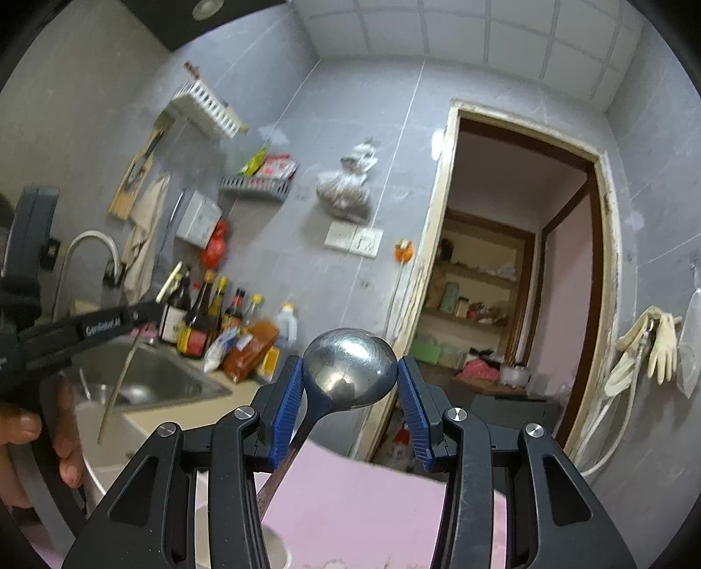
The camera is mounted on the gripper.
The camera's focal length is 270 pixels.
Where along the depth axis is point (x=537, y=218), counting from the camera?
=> The depth is 179.5 centimeters.
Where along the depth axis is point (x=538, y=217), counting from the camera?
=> The depth is 179.1 centimeters.
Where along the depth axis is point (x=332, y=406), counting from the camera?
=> The depth is 10.9 centimeters.
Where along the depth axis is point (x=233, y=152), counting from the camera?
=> The depth is 89.4 centimeters.
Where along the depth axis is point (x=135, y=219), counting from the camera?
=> The depth is 58.3 centimeters.
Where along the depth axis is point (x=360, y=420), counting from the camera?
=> The depth is 73.4 centimeters.
